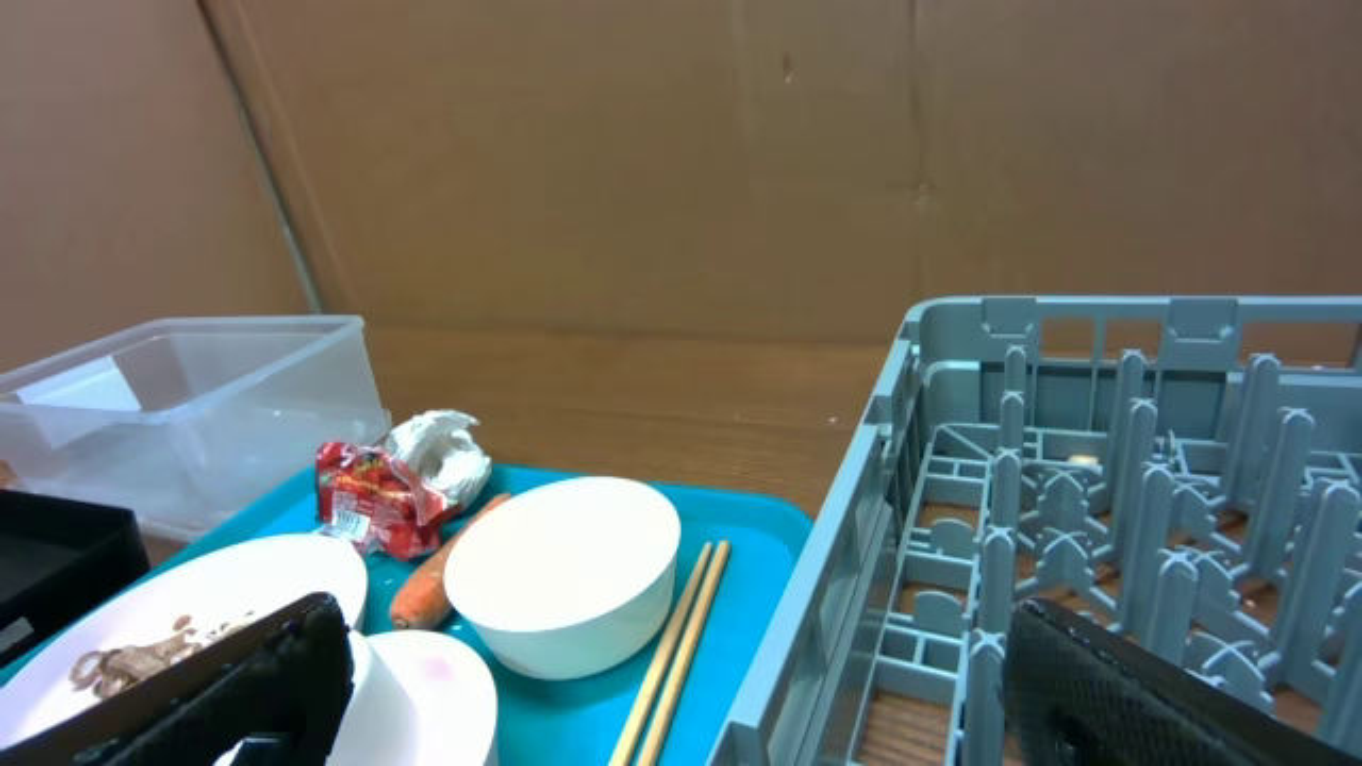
### Suppose the picture is rotated 270 degrees counterclockwise. Is the red shiny snack wrapper then in the bottom or top half?
top

### Which side of the image, right or left, is farther from the red shiny snack wrapper?
right

